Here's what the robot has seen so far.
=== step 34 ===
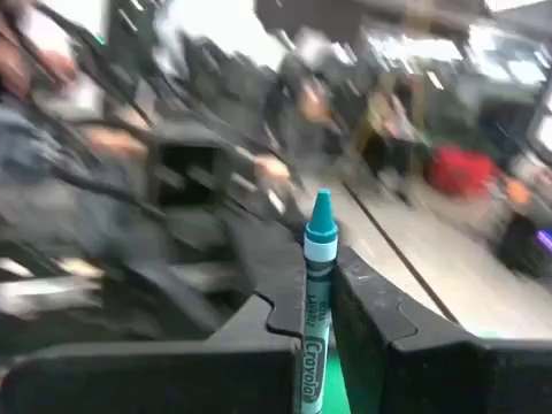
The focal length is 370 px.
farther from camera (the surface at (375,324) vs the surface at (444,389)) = surface at (375,324)
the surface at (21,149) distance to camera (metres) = 1.63
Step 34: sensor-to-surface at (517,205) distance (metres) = 3.32
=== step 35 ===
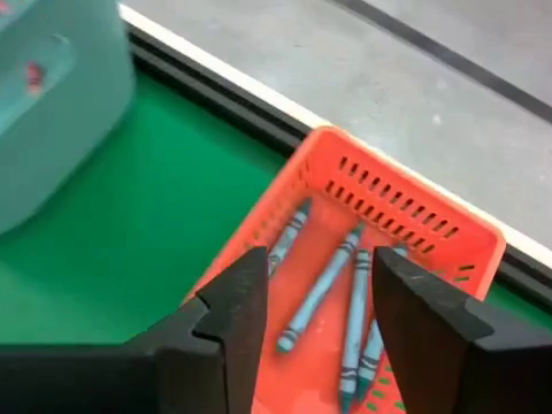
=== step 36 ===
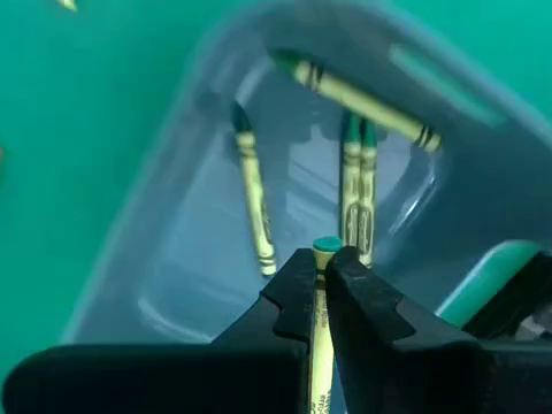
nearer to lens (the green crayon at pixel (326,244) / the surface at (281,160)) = green crayon at pixel (326,244)
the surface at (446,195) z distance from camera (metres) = 0.18
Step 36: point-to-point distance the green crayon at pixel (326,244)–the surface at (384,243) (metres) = 0.11
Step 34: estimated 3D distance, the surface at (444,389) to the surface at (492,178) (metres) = 5.29
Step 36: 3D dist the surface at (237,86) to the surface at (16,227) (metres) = 0.13
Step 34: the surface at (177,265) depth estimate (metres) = 0.20
